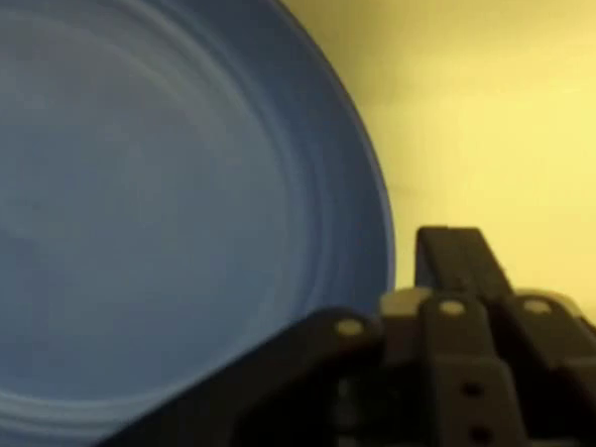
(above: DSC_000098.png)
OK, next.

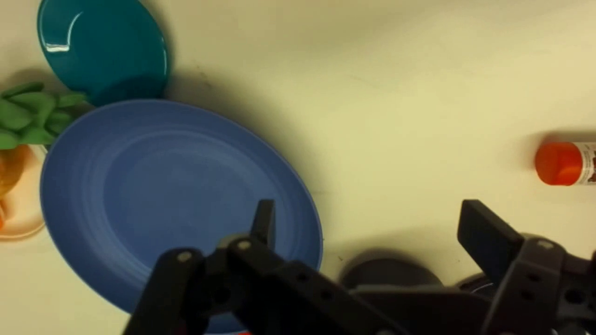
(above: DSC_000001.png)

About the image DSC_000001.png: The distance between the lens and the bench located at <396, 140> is 28 cm.
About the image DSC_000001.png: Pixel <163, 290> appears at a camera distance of 9 cm.
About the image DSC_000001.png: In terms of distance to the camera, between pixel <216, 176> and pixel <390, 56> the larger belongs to pixel <216, 176>.
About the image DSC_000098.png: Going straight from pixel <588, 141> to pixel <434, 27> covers 6 cm.
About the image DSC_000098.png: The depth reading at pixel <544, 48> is 21 cm.
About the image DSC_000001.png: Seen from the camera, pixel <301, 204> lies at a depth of 29 cm.
